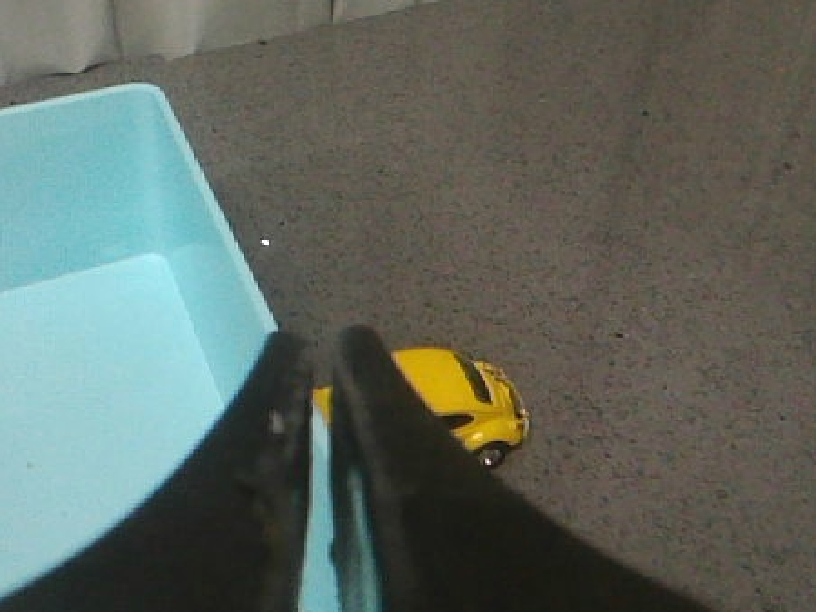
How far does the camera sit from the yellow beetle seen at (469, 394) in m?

about 0.370 m

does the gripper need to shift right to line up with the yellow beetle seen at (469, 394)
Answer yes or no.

yes

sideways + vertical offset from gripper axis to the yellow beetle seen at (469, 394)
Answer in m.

0.066 m right / 0.140 m down

